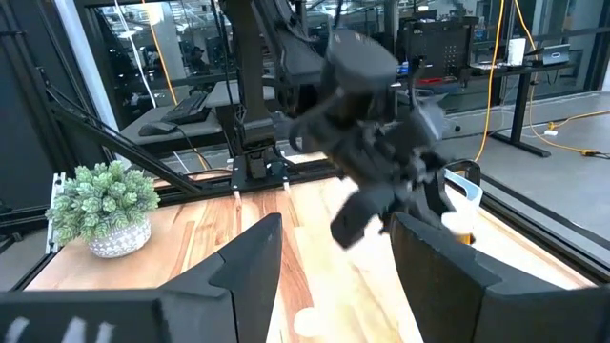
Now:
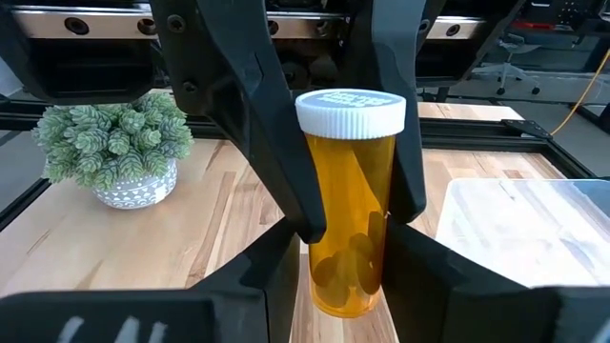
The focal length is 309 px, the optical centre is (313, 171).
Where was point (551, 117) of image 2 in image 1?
[476, 148]
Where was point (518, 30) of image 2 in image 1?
[421, 86]
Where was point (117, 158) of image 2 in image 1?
[109, 215]
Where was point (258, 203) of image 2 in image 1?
[213, 234]
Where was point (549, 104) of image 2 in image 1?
[472, 136]
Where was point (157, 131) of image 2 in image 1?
[134, 193]
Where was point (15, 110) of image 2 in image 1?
[15, 217]
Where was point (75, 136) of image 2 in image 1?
[80, 204]
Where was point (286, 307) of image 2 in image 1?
on the gripper
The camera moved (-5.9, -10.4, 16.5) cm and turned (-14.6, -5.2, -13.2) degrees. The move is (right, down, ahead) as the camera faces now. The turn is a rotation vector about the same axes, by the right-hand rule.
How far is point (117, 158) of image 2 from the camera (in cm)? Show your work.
Match in image 1: (109, 215)
Lens distortion: small
Corrected for the turn = (109, 215) rotated by (14.6, 5.2, 13.2) degrees = (149, 93)
Disparity in y = 93 - 158 = -65 px
Pixels from centre = 93 - 171 = -78 px
Depth = (focal length · move down - pixels from centre · move ahead) / disparity = (309 · (-10.4) - (-78) · 16.5) / (-65) = (-3213.6 - (-1287)) / (-65) = -1926.6 / (-65) = 29.6 cm
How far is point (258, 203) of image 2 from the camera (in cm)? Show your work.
Match in image 1: (213, 234)
Lens distortion: small
Corrected for the turn = (213, 234) rotated by (14.6, 5.2, 13.2) degrees = (242, 134)
Disparity in y = 134 - 203 = -69 px
Pixels from centre = 134 - 171 = -37 px
Depth = (focal length · move down - pixels from centre · move ahead) / disparity = (309 · (-10.4) - (-37) · 16.5) / (-69) = (-3213.6 - (-610.5)) / (-69) = -2603.1 / (-69) = 37.7 cm
